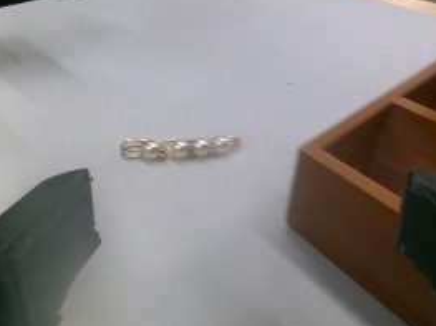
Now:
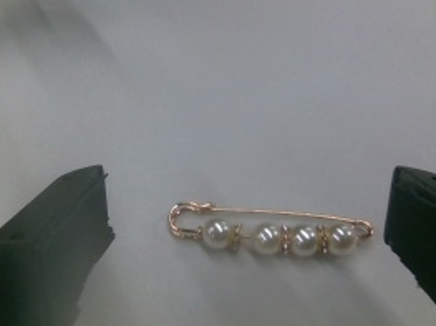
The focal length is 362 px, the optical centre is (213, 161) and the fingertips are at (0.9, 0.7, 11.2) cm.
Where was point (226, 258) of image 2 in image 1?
[157, 161]
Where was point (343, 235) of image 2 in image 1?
[223, 141]
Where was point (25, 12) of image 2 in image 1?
out of view
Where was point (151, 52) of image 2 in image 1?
[101, 72]
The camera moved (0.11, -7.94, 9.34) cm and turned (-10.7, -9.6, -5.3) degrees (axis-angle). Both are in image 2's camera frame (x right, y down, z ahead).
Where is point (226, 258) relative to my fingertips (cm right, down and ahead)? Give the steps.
Match in image 1: (157, 161)
Lens distortion: small
Corrected for the turn = (157, 161) rotated by (10.7, 9.6, 5.3) degrees = (221, 91)
Disparity in y = 91 - 258 = -167 px
Pixels from centre = 91 - 161 = -70 px
Depth = (focal length * move down - pixels from centre * move ahead) / disparity = (362 * (-7.94) - (-70) * 9.34) / (-167) = (-2874.28 - (-653.8)) / (-167) = -2220.48 / (-167) = 13.3 cm
Right of the camera = (x - centre x) * depth / focal length = (226 - 213) * 13.3 / 362 = 0.5 cm
Down from the camera = (y - centre y) * depth / focal length = (258 - 161) * 13.3 / 362 = 3.6 cm
From the fingertips = (right, down, depth) - fingertips = (0.5, 3.6, 13.3) - (0.9, 0.7, 11.2) = (-0.4, 2.9, 2.1) cm
Between the fingers? no
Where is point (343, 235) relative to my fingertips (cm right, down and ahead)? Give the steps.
Match in image 1: (223, 141)
Lens distortion: small
Corrected for the turn = (223, 141) rotated by (10.7, 9.6, 5.3) degrees = (291, 74)
Disparity in y = 74 - 235 = -161 px
Pixels from centre = 74 - 161 = -87 px
Depth = (focal length * move down - pixels from centre * move ahead) / disparity = (362 * (-7.94) - (-87) * 9.34) / (-161) = (-2874.28 - (-812.58)) / (-161) = -2061.7 / (-161) = 12.8 cm
Right of the camera = (x - centre x) * depth / focal length = (343 - 213) * 12.8 / 362 = 4.6 cm
Down from the camera = (y - centre y) * depth / focal length = (235 - 161) * 12.8 / 362 = 2.6 cm
From the fingertips = (right, down, depth) - fingertips = (4.6, 2.6, 12.8) - (0.9, 0.7, 11.2) = (3.7, 1.9, 1.6) cm
Between the fingers? no
